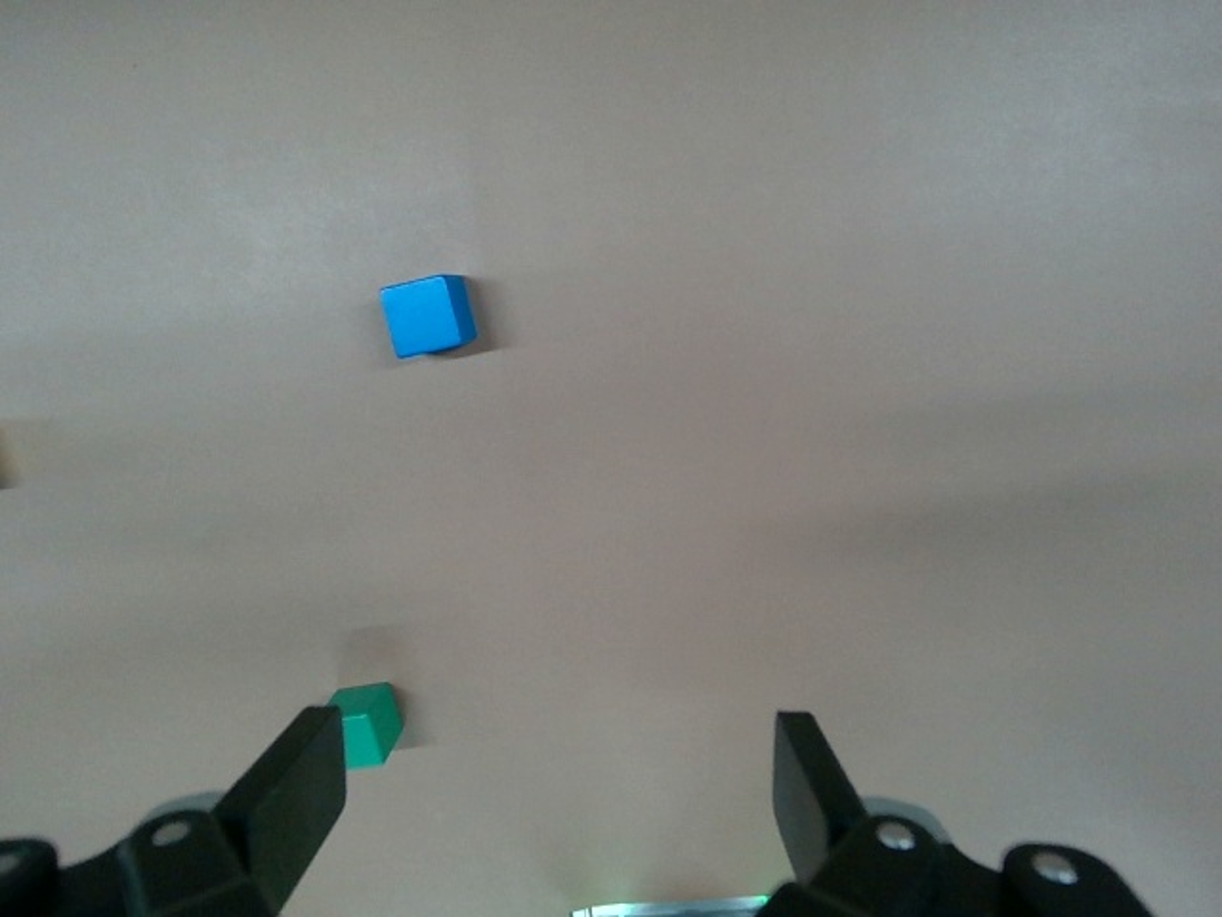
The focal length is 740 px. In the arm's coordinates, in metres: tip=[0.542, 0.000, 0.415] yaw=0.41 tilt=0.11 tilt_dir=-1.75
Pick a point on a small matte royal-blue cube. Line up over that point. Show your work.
Small matte royal-blue cube: pixel (430, 319)
Where the gripper would land: (629, 427)
Error right in the picture ~ -0.136 m
Error up in the picture ~ 0.083 m
Picture right, in the arm's axes = (cos(yaw), sin(yaw)) = (cos(0.41), sin(0.41)) = (0.917, 0.399)
Picture up, in the arm's axes = (-sin(yaw), cos(yaw)) = (-0.399, 0.917)
Move = error right * picture right + error up * picture up = -0.136 * (0.917, 0.399) + 0.083 * (-0.399, 0.917) = (-0.158, 0.022) m
Target = tip + move = (0.542, 0.000) + (-0.158, 0.022) = (0.384, 0.022) m
Length of the move = sqrt((-0.158)**2 + 0.022**2) = 0.160 m
Lined up to begin with (within 0.02 m)? 0.160 >= 0.02, so no
